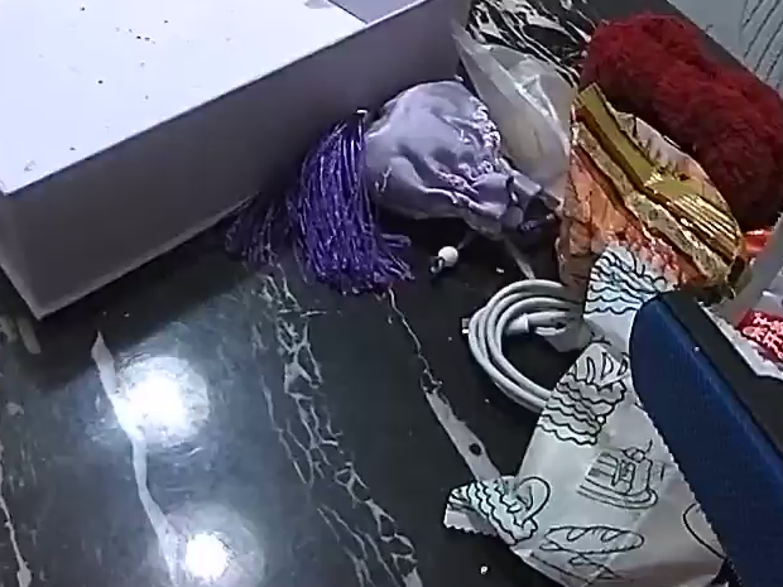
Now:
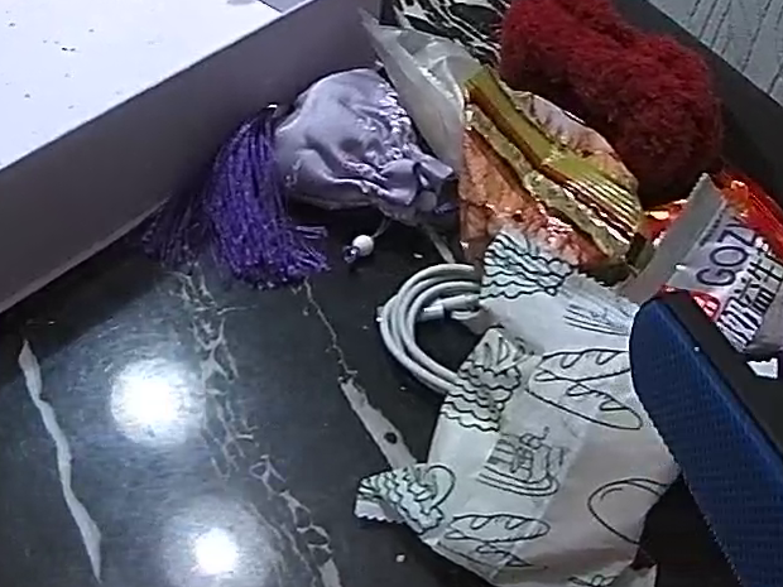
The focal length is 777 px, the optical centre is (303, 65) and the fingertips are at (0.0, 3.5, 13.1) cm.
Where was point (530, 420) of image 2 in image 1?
[633, 434]
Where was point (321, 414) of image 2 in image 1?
[404, 423]
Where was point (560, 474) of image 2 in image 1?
[659, 487]
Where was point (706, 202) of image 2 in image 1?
out of view
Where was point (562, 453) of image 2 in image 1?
[664, 467]
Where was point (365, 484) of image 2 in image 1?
[455, 494]
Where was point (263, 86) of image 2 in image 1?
[352, 91]
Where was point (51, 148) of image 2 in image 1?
[143, 137]
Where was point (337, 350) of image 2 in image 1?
[422, 360]
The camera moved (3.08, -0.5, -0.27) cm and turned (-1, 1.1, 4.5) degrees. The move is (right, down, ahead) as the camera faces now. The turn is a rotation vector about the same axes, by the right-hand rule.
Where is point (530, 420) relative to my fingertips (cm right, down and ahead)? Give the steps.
In image 1: (633, 434)
Lens distortion: too large to triangulate
Estimated depth ≈ 17.4 cm
Right of the camera ≈ 5.7 cm
Down from the camera ≈ 8.9 cm
From the fingertips = (right, down, depth) − fingertips = (5.7, 8.9, 17.4) − (0.0, 3.5, 13.1) = (5.7, 5.4, 4.3) cm
Would closing now pinch that exact spot? no
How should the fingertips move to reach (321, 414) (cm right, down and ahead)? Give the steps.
In image 1: (404, 423)
Lens distortion: too large to triangulate
Estimated depth ≈ 22.8 cm
Right of the camera ≈ 0.6 cm
Down from the camera ≈ 11.1 cm
From the fingertips = (right, down, depth) − fingertips = (0.6, 11.1, 22.8) − (0.0, 3.5, 13.1) = (0.6, 7.6, 9.7) cm
Would closing now pinch that exact spot? no
